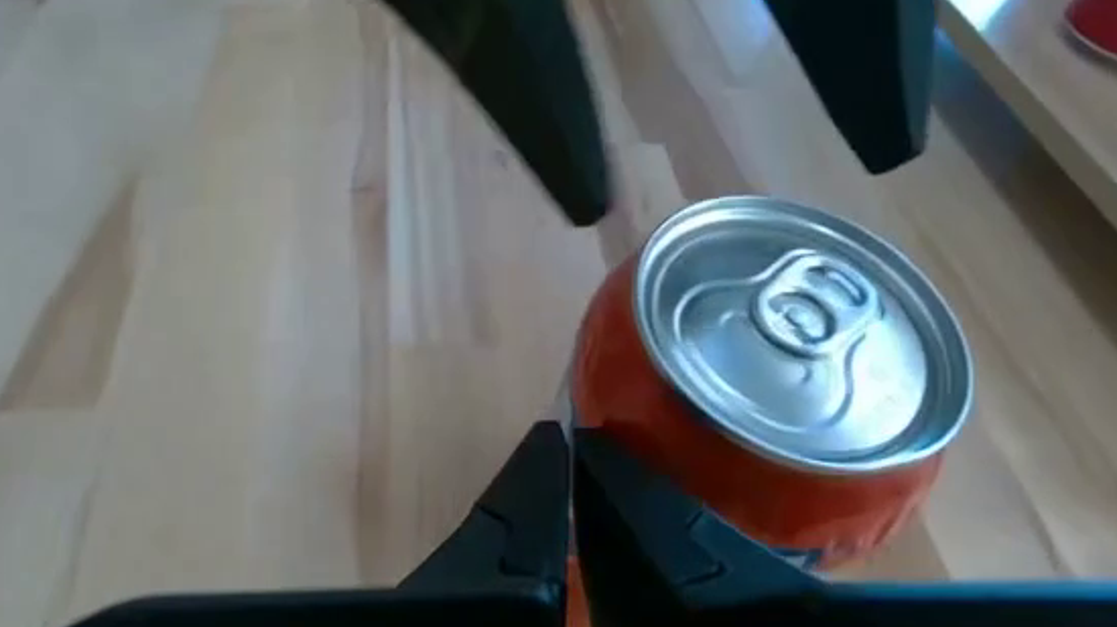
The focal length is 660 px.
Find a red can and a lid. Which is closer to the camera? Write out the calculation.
Red can: pixel (1113, 5), depth ~ 31.4 cm
Lid: pixel (799, 327), depth ~ 10.5 cm
Comparison: 10.5 < 31.4
Closer to the camera: lid
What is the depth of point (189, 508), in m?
0.199
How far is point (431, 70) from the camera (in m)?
0.340
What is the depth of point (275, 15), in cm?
35.5
